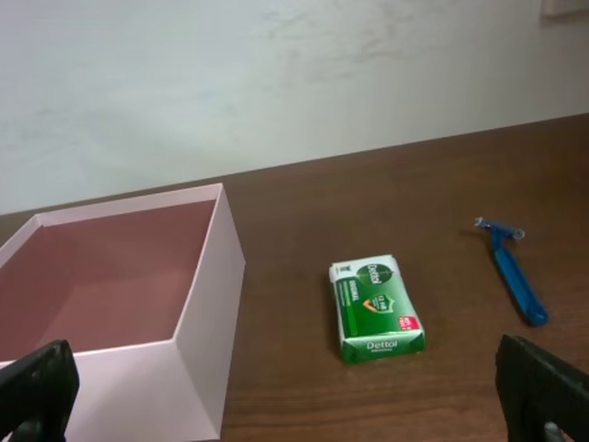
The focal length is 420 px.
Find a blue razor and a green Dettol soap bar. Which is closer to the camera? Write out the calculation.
Blue razor: pixel (502, 232), depth ≈ 37.4 cm
Green Dettol soap bar: pixel (379, 324), depth ≈ 28.8 cm
Comparison: 28.8 < 37.4
Answer: green Dettol soap bar
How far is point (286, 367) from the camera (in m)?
0.305
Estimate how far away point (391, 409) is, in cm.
26.0
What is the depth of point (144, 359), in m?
0.223
